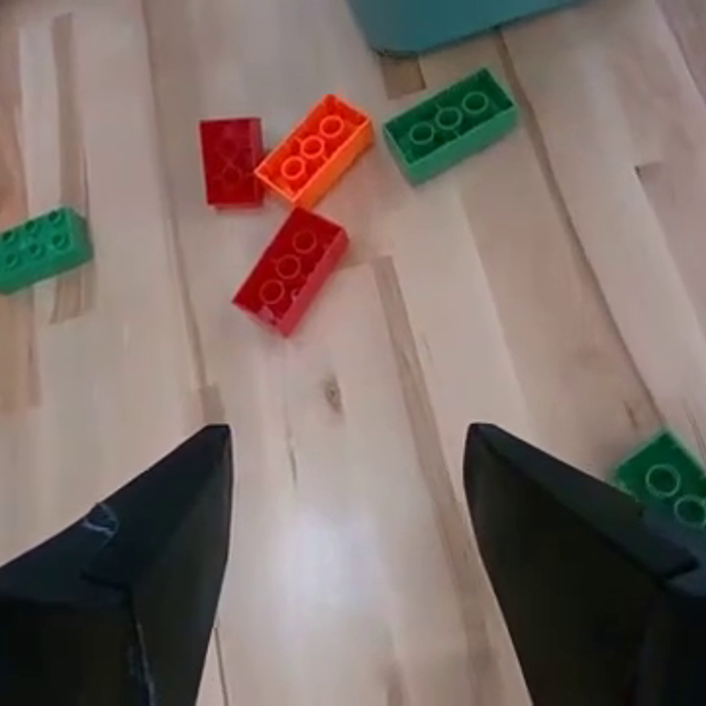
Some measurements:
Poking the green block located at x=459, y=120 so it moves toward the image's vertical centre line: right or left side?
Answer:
right
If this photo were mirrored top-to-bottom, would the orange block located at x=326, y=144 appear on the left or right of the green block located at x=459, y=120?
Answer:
left
